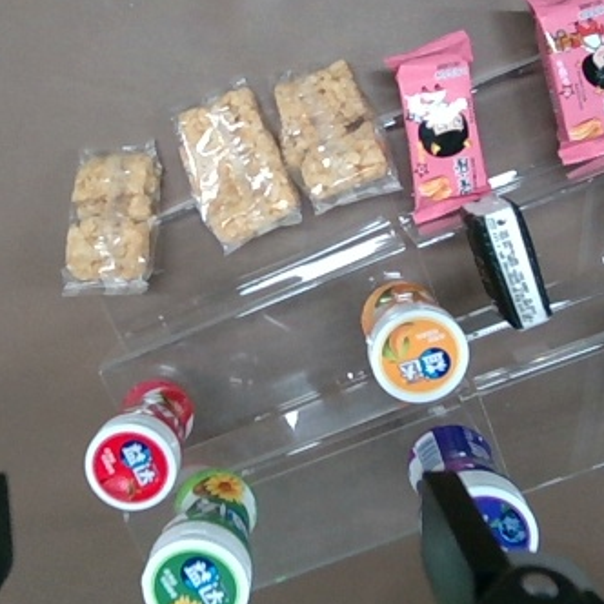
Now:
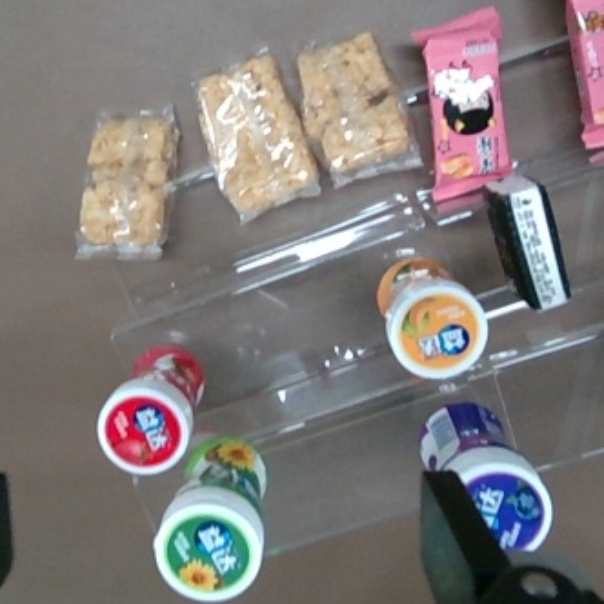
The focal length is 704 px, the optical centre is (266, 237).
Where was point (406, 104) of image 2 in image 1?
[384, 129]
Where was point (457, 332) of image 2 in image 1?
[438, 355]
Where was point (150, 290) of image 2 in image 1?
[139, 323]
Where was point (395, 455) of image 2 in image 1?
[386, 481]
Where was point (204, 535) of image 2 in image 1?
[191, 571]
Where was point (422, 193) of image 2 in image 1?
[404, 216]
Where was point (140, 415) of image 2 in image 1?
[127, 451]
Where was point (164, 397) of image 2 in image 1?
[150, 432]
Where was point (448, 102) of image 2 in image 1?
[423, 126]
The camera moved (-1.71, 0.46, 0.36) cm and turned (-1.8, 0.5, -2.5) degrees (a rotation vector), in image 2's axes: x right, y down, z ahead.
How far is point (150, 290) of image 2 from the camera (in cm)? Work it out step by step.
In image 1: (139, 323)
Lens distortion: small
Without the rotation = (139, 323) rotated by (1.8, -0.5, 2.5) degrees = (130, 295)
Shift in x = 130 - 150 = -20 px
Pixels from centre = 130 - 266 = -136 px
Depth = (focal length · move right - pixels from centre · move ahead) / shift = (704 · (-1.71) - (-136) · 0.36) / (-20) = (-1203.84 - (-48.96)) / (-20) = -1154.88 / (-20) = 57.7 cm
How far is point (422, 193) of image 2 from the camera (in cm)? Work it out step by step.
In image 1: (404, 216)
Lens distortion: small
Without the rotation = (404, 216) rotated by (1.8, -0.5, 2.5) degrees = (399, 200)
Shift in x = 399 - 422 = -23 px
Pixels from centre = 399 - 266 = 133 px
Depth = (focal length · move right - pixels from centre · move ahead) / shift = (704 · (-1.71) - 133 · 0.36) / (-23) = (-1203.84 - 47.88) / (-23) = -1251.72 / (-23) = 54.4 cm
